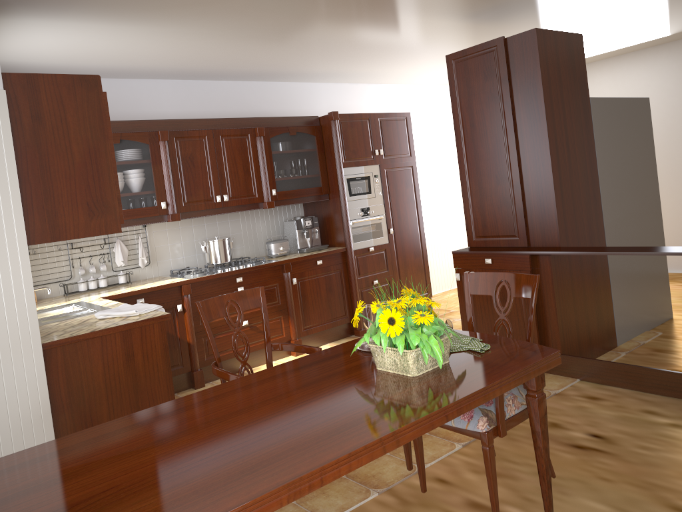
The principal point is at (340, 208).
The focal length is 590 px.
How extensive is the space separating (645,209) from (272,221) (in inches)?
125

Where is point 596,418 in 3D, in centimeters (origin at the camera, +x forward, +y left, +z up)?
(305, -132, -108)

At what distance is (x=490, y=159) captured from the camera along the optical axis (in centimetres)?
406

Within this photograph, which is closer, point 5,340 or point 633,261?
point 5,340

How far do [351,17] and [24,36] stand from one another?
1.97m

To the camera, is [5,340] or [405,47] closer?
[5,340]

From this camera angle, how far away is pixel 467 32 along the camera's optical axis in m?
4.66

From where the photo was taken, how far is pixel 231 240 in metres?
5.29

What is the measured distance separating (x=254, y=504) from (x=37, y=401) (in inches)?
72.0

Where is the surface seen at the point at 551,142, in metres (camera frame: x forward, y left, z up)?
(3.74, -1.34, 0.42)

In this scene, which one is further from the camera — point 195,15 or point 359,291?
point 359,291

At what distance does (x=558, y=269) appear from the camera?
3.72m

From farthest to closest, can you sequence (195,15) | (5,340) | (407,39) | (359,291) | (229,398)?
(359,291) → (407,39) → (195,15) → (5,340) → (229,398)

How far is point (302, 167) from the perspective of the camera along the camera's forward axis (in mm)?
5253

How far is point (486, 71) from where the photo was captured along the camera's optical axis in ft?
13.1

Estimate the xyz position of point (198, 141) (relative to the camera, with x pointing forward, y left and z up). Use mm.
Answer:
(4646, 1122, 535)

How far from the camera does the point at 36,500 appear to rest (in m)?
1.25

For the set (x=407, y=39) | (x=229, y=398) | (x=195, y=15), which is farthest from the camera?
(x=407, y=39)

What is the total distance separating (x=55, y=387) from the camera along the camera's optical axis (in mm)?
2669

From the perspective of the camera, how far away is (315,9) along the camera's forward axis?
3603mm

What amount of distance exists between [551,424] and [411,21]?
2.73 m

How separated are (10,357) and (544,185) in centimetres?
309

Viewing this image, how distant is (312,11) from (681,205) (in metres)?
4.81
